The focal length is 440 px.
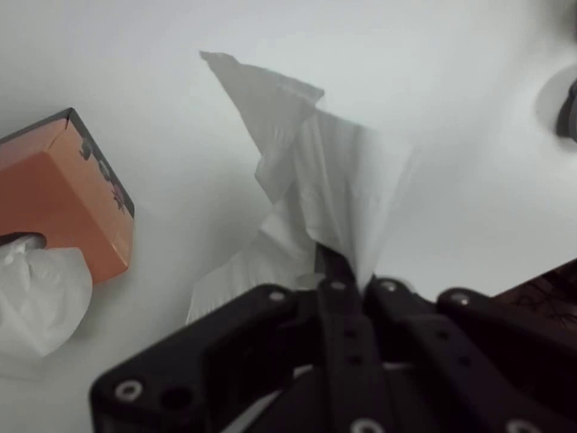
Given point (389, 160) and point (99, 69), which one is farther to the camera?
point (99, 69)

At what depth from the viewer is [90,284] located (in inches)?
13.83

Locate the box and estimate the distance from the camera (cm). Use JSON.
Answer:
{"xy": [22, 201], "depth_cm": 30.8}

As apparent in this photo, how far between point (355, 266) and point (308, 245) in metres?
0.03

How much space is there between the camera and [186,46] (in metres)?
0.41

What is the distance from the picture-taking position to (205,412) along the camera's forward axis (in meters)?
0.09

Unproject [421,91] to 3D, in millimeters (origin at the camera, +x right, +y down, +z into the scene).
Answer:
(147, -139, 503)

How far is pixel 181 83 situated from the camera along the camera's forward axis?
0.42 m

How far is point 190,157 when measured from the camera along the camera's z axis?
461 mm

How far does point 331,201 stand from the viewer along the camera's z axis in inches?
6.00

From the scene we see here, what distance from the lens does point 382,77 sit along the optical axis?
48.2 centimetres

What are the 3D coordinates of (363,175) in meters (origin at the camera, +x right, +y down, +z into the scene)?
(0.024, -0.013, 0.144)

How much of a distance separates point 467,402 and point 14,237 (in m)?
0.34

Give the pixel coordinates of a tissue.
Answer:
(348, 169)

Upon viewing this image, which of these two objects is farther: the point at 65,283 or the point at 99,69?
the point at 99,69

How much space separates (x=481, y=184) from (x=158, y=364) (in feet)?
1.88

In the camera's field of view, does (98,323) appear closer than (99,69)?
No

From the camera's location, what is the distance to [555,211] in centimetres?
64.9

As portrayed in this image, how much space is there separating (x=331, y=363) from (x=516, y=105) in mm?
553
